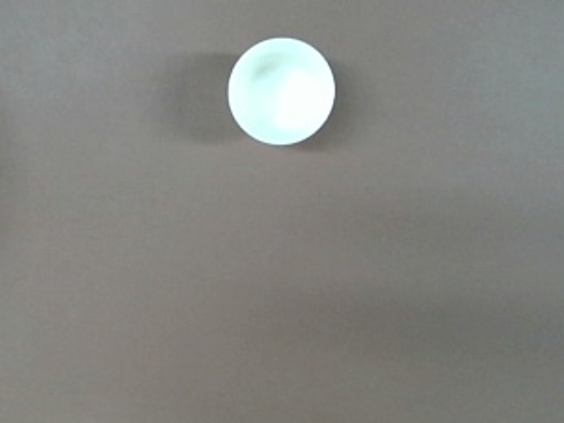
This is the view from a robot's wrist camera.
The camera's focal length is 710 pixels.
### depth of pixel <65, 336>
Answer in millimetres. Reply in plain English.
In this image, the depth of pixel <65, 336> is roughly 616mm.

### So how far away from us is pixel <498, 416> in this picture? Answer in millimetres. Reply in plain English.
From where the picture was taken, pixel <498, 416> is about 662mm away.

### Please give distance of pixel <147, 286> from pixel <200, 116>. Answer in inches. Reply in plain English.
The estimated distance from pixel <200, 116> to pixel <147, 286> is 6.1in.

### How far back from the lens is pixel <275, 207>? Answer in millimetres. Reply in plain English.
The estimated depth of pixel <275, 207> from the camera is 618mm.

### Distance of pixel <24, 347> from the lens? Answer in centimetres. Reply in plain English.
Looking through the camera, pixel <24, 347> is about 61.5cm away.

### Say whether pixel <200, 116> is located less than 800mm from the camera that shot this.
Yes.

